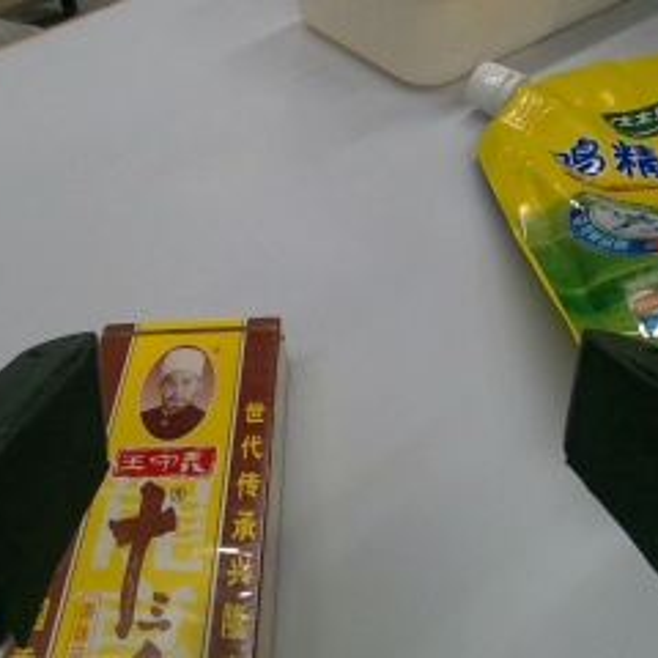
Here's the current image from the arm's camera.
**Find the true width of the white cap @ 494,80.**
20 millimetres

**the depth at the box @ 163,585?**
140 millimetres

